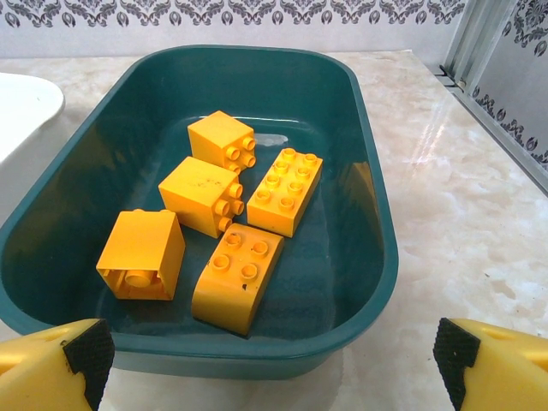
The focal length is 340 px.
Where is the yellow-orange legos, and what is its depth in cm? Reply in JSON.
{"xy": [285, 190], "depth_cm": 22.2}
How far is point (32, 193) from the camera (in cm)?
15.3
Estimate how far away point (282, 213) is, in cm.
20.8
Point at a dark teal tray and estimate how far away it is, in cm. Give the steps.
Position in the image: (370, 231)
Edges: (12, 212), (390, 212)
Span in pixels = 390 − 12 = 378 px
Real span ≈ 16.5 cm
Depth = focal length × real span / span in pixels = 340 × 16.5 / 378 = 14.8 cm
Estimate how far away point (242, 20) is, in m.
0.40
